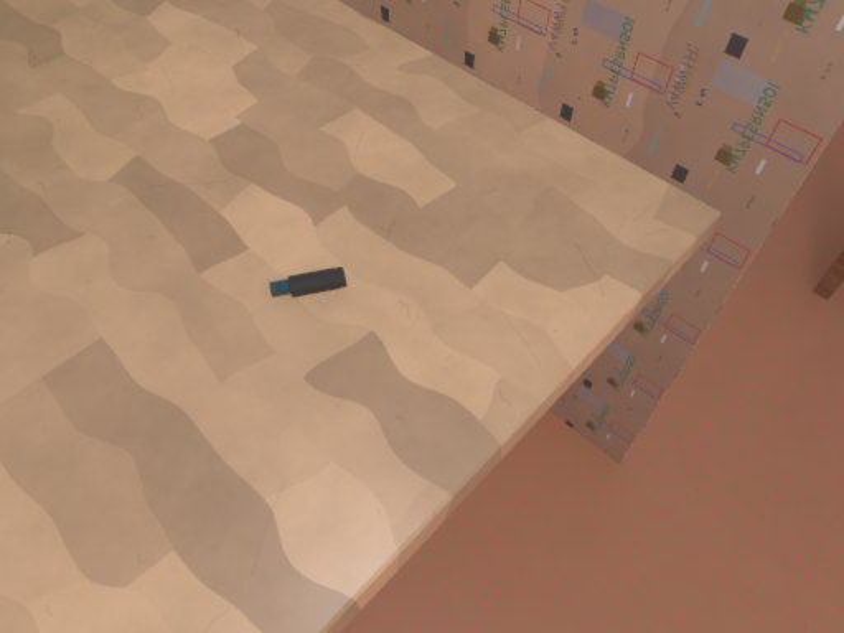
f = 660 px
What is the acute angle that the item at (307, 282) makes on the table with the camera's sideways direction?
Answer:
Around 15°
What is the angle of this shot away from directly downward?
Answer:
Around 36°
